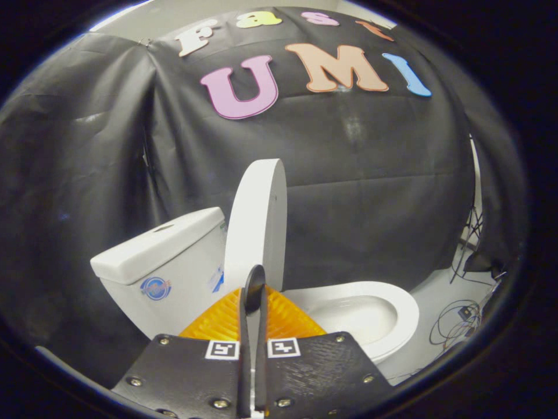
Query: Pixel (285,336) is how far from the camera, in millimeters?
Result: 77
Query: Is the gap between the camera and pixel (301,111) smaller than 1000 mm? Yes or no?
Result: yes
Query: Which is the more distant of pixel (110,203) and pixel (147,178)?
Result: pixel (147,178)
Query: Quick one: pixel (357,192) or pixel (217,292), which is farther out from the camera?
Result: pixel (357,192)
